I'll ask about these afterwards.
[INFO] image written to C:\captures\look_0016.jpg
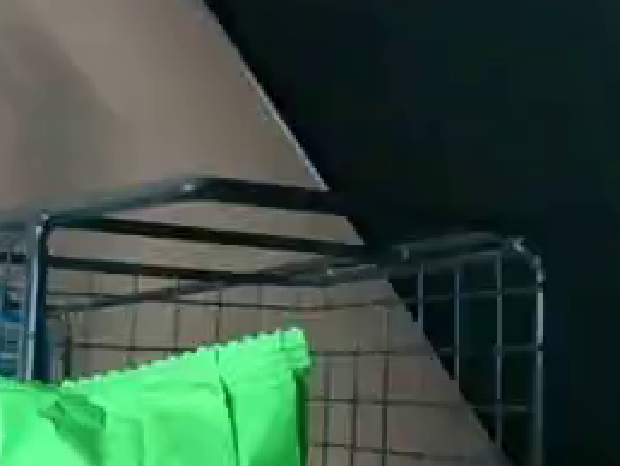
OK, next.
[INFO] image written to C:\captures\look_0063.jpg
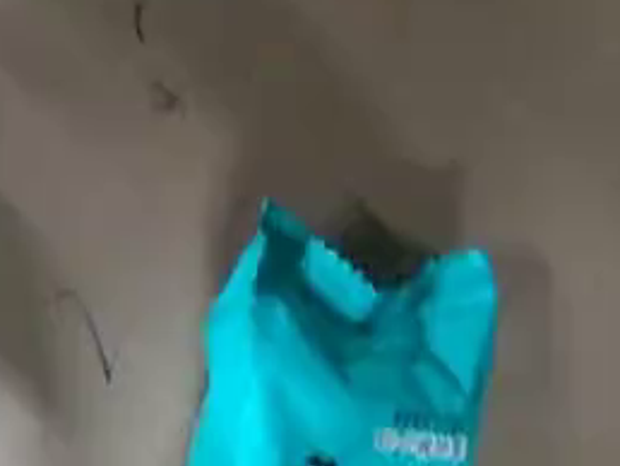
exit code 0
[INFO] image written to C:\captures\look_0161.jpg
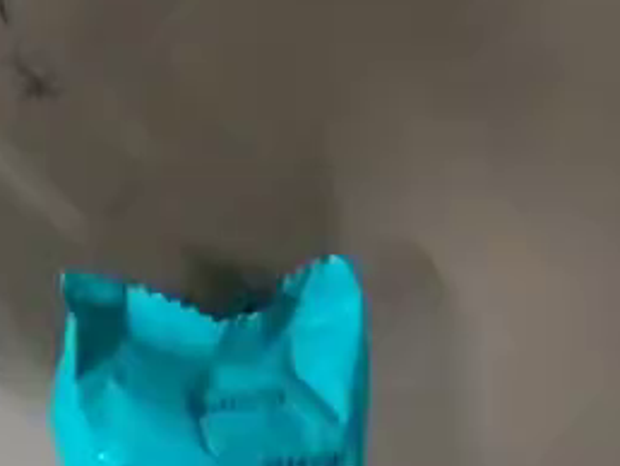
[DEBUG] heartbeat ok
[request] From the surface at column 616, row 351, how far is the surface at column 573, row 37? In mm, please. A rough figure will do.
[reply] 69 millimetres.
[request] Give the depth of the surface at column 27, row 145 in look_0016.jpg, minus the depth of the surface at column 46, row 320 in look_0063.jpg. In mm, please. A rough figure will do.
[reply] 423 millimetres.
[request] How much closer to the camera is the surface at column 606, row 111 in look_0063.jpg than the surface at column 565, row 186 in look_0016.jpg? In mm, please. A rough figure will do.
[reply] 402 millimetres.
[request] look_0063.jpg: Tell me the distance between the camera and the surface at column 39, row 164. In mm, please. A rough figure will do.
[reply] 172 millimetres.
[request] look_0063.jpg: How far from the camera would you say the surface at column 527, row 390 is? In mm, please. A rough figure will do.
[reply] 208 millimetres.
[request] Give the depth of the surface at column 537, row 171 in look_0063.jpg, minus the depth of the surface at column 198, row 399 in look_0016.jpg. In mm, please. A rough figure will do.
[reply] 48 millimetres.
